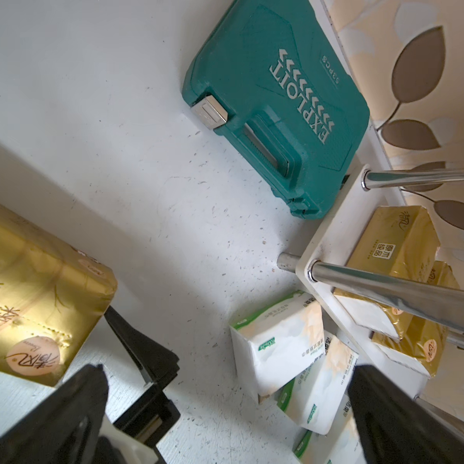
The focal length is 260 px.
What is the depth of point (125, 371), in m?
0.29
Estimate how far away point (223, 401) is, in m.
0.36
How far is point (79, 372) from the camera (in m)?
0.09
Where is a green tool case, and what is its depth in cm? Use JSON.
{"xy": [270, 89], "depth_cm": 29.3}
